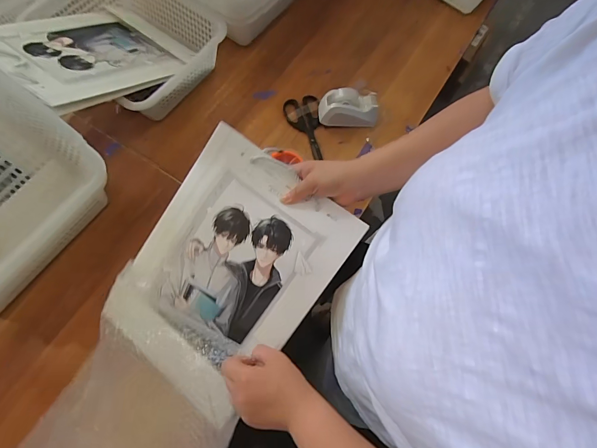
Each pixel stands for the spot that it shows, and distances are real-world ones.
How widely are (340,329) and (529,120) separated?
336 millimetres

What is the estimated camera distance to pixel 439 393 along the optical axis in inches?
8.29

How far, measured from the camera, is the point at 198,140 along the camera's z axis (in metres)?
0.729

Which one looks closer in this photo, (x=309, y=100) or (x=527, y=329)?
(x=527, y=329)

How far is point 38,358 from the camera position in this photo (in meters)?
0.579

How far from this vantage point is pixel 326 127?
748mm

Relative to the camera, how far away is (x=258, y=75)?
804 mm

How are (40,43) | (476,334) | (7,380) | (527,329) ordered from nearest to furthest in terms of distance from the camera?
(527,329), (476,334), (7,380), (40,43)

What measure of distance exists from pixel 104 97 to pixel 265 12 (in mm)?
369

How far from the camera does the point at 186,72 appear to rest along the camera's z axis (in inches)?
28.46

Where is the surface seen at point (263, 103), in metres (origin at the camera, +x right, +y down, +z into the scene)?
(-0.076, -0.265, 0.772)

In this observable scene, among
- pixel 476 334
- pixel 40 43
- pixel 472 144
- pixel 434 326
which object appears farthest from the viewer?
pixel 40 43

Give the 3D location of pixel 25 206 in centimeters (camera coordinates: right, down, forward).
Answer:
(-44.9, -2.8, 57.4)

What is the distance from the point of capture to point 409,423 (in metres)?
0.231

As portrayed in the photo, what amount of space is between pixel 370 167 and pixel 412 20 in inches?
23.78

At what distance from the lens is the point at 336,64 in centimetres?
81.5

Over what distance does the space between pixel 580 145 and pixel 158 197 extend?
652mm

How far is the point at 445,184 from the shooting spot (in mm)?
259

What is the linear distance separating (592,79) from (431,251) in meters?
0.140

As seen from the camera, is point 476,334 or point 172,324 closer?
point 476,334

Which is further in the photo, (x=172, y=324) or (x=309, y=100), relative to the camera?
(x=309, y=100)

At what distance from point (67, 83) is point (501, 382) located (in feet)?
2.311

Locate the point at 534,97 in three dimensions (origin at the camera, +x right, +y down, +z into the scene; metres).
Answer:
(0.166, -0.089, 0.246)
